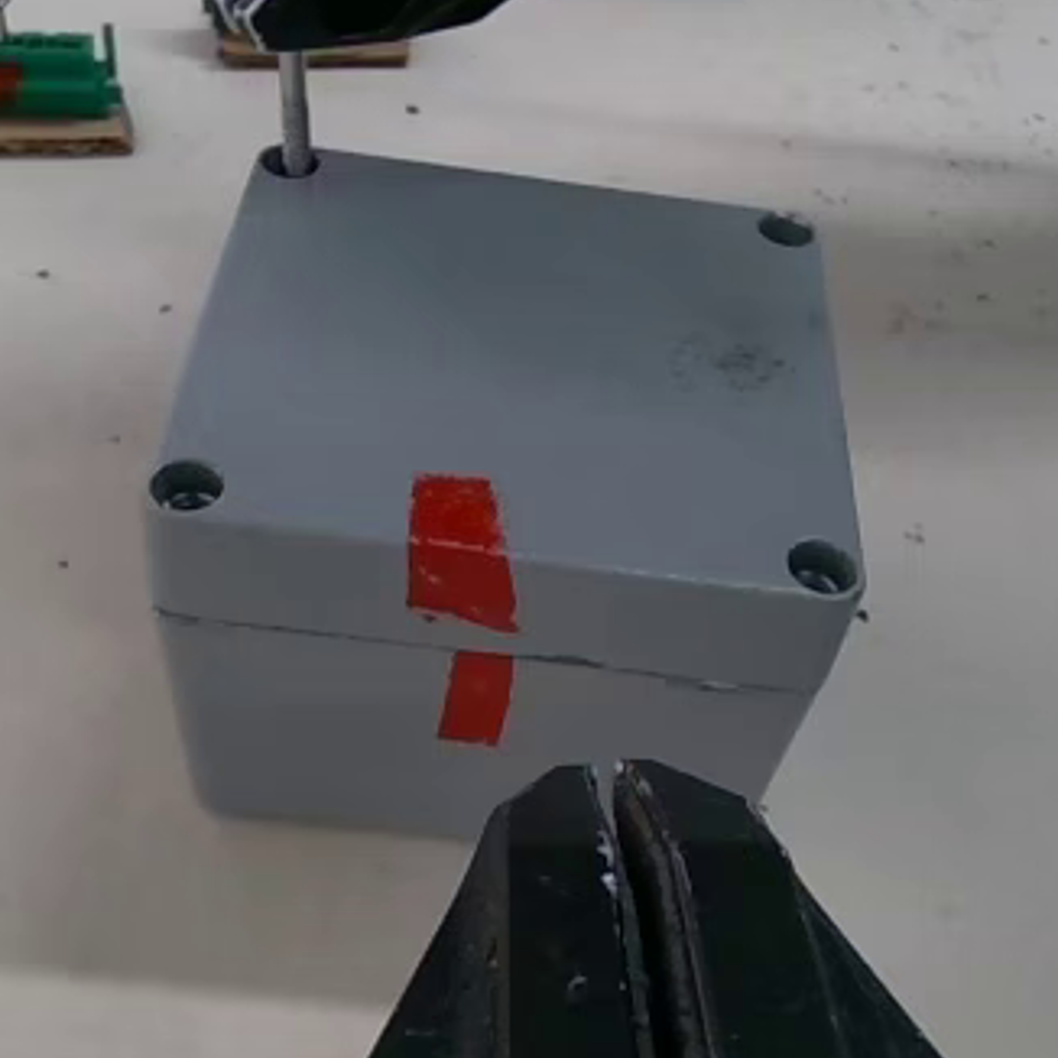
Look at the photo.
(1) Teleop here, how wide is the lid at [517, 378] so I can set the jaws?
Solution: Around 0.075m, I'd say.
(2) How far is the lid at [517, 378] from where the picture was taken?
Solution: That's 0.148m.
